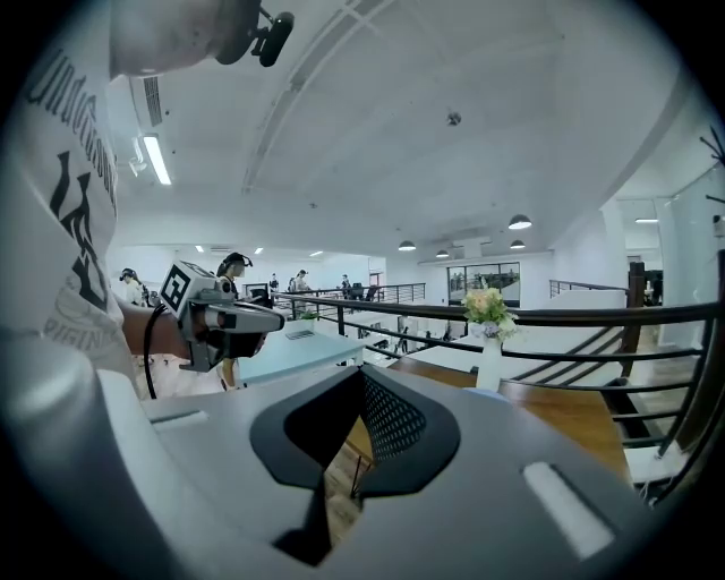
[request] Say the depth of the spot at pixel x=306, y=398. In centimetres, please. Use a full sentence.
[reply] From the viewpoint of this photo, the spot at pixel x=306, y=398 is 7 cm away.
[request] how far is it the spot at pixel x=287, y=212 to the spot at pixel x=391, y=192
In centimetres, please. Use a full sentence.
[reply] Going straight from the spot at pixel x=287, y=212 to the spot at pixel x=391, y=192 covers 264 cm.
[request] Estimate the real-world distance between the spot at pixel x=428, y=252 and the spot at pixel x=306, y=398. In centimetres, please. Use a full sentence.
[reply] The 3D distance between the spot at pixel x=428, y=252 and the spot at pixel x=306, y=398 comes to 710 cm.
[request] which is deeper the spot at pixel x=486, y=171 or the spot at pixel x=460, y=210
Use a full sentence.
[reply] As for the spot at pixel x=486, y=171 and the spot at pixel x=460, y=210, the farther away is the spot at pixel x=460, y=210.
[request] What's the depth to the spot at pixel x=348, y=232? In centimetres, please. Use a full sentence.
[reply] The range from the camera to the spot at pixel x=348, y=232 is 486 cm.
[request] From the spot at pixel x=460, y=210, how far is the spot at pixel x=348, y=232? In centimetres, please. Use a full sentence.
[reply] The distance separating the spot at pixel x=460, y=210 and the spot at pixel x=348, y=232 is roughly 343 cm.
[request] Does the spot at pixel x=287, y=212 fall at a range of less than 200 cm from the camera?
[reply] no
